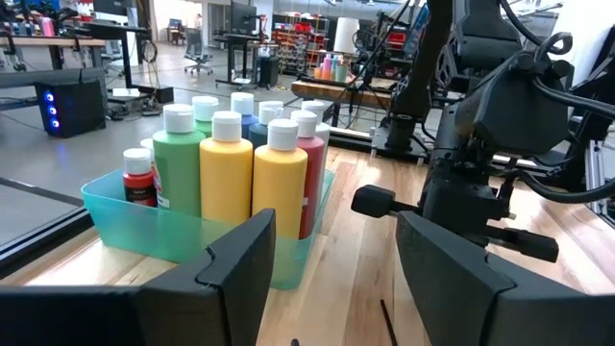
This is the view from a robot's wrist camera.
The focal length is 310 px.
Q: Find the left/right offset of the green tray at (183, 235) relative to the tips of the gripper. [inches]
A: 5.7 inches to the left
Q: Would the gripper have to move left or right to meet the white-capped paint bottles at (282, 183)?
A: left
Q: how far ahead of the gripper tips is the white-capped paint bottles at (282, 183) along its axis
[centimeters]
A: 16.4 centimeters
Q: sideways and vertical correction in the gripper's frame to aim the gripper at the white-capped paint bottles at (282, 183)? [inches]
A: 1.4 inches to the left, 1.8 inches down
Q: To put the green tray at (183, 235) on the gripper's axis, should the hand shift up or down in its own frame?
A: down
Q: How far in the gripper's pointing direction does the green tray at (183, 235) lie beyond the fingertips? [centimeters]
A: 18.9 centimeters
